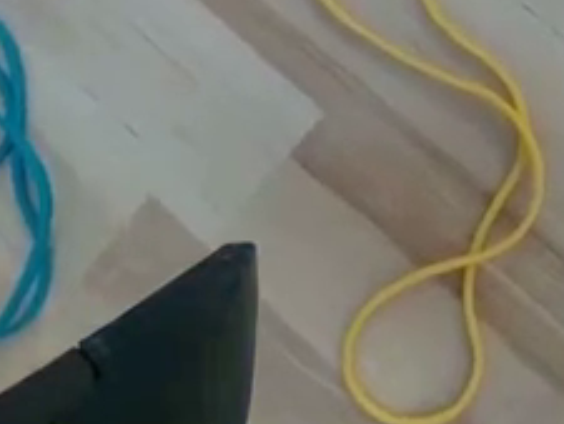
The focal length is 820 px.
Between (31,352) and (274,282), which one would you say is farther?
(31,352)

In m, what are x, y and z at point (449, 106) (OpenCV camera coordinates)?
(0.038, -0.024, 0.181)

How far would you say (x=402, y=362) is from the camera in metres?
0.191

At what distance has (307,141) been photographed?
0.191 metres

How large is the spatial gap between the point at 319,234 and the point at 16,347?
0.086m

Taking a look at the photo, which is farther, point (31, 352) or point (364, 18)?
point (31, 352)

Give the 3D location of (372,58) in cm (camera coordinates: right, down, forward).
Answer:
(2.1, -3.5, 18.5)

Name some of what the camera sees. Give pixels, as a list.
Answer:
- yellow band [535, 171]

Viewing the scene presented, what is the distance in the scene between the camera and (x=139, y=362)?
0.074m

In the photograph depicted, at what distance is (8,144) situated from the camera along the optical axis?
0.212m

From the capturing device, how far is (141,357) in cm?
7.4

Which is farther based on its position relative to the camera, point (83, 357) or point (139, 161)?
point (139, 161)

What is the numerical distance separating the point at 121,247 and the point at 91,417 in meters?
0.145

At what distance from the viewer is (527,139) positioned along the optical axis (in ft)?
0.573

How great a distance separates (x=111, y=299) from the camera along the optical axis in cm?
21.0

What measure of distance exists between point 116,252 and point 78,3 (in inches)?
2.45

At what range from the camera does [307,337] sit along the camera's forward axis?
0.197 meters

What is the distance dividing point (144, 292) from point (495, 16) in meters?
0.107
